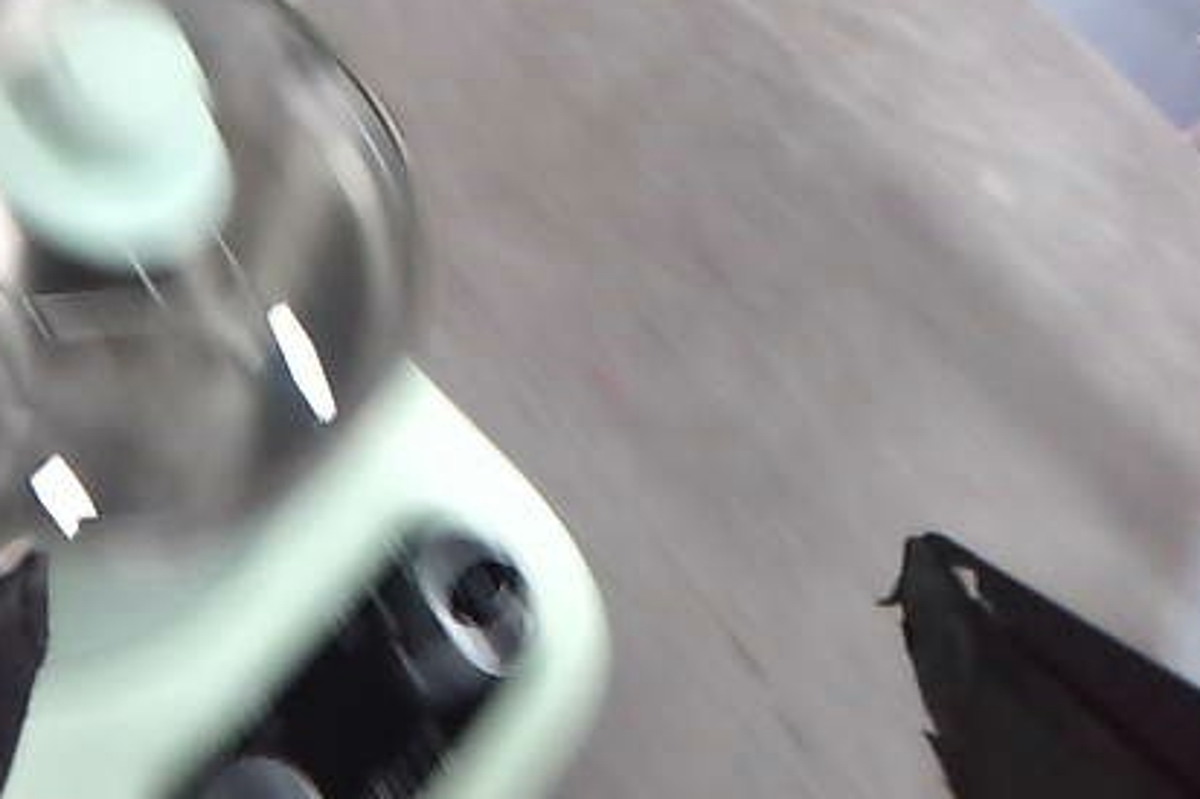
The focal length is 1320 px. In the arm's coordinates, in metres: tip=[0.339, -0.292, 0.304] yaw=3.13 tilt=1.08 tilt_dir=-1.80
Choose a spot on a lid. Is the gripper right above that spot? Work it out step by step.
Lid: pixel (21, 210)
Where the gripper would land: below the image
Error right in the image ~ -0.053 m
Error up in the image ~ 0.111 m
Image right, in the arm's axes = (cos(yaw), sin(yaw)) = (cos(3.13), sin(3.13)) = (-1.000, 0.012)
Image up, in the arm's axes = (-sin(yaw), cos(yaw)) = (-0.012, -1.000)
Move = error right * image right + error up * image up = -0.053 * (-1.000, 0.012) + 0.111 * (-0.012, -1.000) = (0.052, -0.112) m
Target = tip + move = (0.339, -0.292) + (0.052, -0.112) = (0.391, -0.404) m
Length of the move = sqrt(0.052**2 + (-0.112)**2) = 0.123 m
Lined up (within 0.02 m)? 0.123 >= 0.02, so no
